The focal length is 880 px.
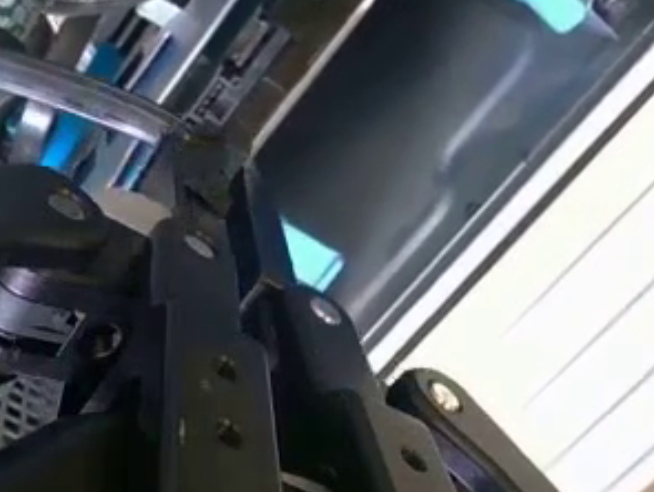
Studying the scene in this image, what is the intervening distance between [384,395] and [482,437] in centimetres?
1.3

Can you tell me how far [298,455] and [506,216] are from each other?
0.101 meters

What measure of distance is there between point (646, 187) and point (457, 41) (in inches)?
7.19

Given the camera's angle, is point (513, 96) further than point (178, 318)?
Yes

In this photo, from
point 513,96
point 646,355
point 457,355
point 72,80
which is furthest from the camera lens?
point 646,355

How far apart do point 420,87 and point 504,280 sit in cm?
17.4

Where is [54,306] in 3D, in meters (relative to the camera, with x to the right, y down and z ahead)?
(-0.032, 0.007, 0.101)

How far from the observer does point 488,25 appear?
0.239 metres

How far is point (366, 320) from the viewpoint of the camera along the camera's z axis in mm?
209

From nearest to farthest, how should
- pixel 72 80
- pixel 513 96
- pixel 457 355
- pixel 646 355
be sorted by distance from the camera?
pixel 72 80 → pixel 513 96 → pixel 457 355 → pixel 646 355

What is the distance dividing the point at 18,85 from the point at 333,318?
0.065 metres

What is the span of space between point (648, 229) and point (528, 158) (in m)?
0.235

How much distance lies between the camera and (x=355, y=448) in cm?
9.3

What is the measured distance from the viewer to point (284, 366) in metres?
0.114

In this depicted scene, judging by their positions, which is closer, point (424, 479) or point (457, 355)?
point (424, 479)

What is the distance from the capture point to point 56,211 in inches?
4.06

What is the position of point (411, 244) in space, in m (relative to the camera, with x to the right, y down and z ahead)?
(0.019, 0.000, 0.215)

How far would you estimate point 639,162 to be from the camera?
0.392 meters

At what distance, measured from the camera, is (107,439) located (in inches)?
3.26

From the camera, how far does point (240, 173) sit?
5.84 inches

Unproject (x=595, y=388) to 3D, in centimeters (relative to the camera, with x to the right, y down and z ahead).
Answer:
(12.6, 6.9, 44.9)

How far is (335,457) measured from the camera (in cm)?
9.6
